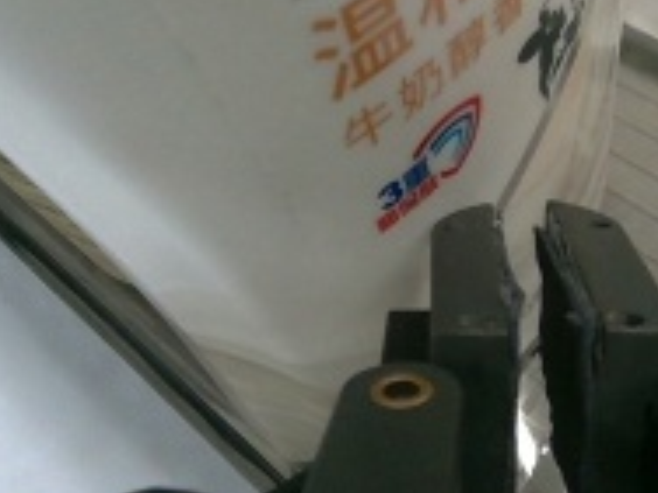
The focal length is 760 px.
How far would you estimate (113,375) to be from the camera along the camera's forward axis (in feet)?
0.636

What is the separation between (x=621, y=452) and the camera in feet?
0.242

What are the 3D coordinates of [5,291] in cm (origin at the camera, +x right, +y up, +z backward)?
(-8.2, -1.2, -21.3)

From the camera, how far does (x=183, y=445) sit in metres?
0.181

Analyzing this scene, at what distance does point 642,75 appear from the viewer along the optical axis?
196 millimetres

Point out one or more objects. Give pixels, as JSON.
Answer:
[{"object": "white bottle", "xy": [152, 15]}]

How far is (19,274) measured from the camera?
0.215 metres

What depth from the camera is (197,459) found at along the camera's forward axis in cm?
17.9

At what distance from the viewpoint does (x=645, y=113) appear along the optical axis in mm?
191

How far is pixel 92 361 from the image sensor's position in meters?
0.197
